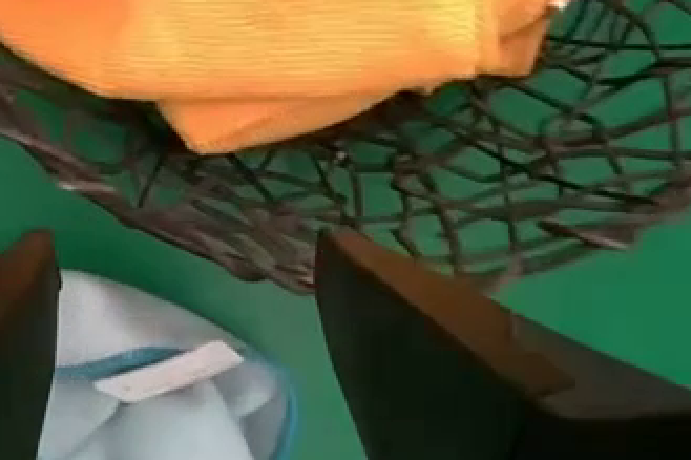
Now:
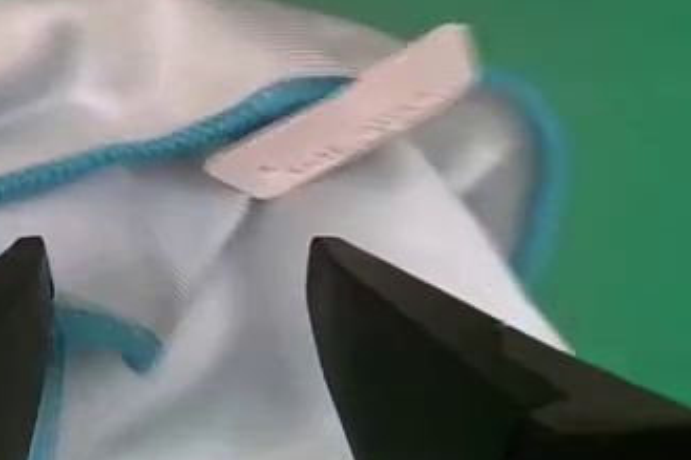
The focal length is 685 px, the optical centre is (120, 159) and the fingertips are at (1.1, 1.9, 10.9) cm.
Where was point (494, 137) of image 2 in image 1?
[265, 386]
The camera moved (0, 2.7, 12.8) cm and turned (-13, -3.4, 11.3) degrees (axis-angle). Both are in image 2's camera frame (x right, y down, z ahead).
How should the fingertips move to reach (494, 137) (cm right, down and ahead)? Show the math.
Same point in image 1: (265, 386)
Lens distortion: small
With the camera's turn undone = (265, 386) rotated by (13, 3.4, -11.3) degrees = (327, 191)
Shift in x = 327 - 494 = -167 px
Pixels from centre = 327 - 120 = 207 px
Depth = (focal length × move right - pixels from centre × move ahead) / shift = (685 × 0 - 207 × 12.8) / (-167) = (0 - 2649.6) / (-167) = -2649.6 / (-167) = 15.9 cm
Right of the camera = (x - centre x) × depth / focal length = (494 - 120) × 15.9 / 685 = 8.7 cm
Down from the camera = (y - centre y) × depth / focal length = (137 - 159) × 15.9 / 685 = -0.5 cm
Offset = (right, down, depth) - fingertips = (8.7, -0.5, 15.9) - (1.1, 1.9, 10.9) = (7.6, -2.4, 5.0) cm
Between the fingers? no
